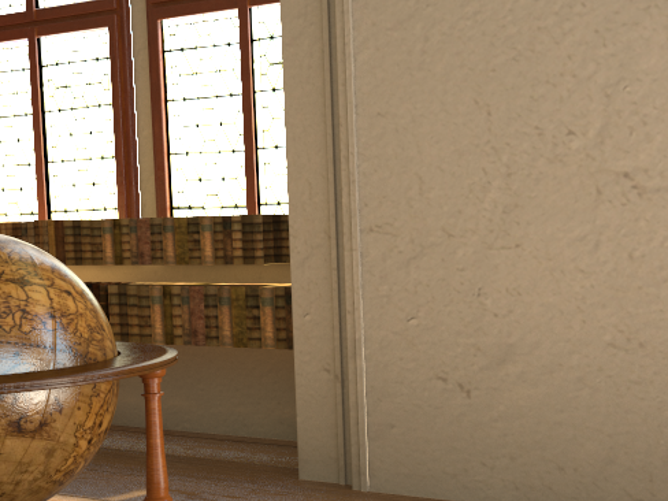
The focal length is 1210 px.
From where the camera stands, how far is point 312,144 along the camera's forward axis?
643 cm

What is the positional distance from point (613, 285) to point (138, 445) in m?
3.70

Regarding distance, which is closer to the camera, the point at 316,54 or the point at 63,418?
the point at 63,418

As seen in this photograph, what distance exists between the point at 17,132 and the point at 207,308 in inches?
106

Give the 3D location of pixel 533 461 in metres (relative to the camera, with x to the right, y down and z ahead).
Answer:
(0.93, 1.00, 5.61)

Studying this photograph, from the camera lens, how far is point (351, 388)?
20.5 feet

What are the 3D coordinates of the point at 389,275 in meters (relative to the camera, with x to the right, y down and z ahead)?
(0.28, 0.13, 6.07)

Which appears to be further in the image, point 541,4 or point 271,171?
point 271,171

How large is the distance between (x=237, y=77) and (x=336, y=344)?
7.46 ft

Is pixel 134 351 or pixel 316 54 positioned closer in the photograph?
pixel 134 351

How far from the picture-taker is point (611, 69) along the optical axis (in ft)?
17.4

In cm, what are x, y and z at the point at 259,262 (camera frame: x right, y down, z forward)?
(-42, 7, 702)

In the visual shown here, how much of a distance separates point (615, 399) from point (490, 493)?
83cm

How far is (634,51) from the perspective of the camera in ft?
17.2

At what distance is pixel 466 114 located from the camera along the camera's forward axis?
5.77 m

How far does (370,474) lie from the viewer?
20.3 ft

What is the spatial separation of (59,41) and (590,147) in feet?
15.4

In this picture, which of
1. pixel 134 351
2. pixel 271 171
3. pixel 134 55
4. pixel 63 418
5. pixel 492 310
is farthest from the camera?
pixel 134 55

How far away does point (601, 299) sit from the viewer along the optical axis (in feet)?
17.6

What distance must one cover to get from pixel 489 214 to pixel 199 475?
2327 millimetres

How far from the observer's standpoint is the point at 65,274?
384 centimetres

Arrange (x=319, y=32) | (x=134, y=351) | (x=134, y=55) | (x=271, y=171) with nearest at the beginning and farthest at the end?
(x=134, y=351)
(x=319, y=32)
(x=271, y=171)
(x=134, y=55)

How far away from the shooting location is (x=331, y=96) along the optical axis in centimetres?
634
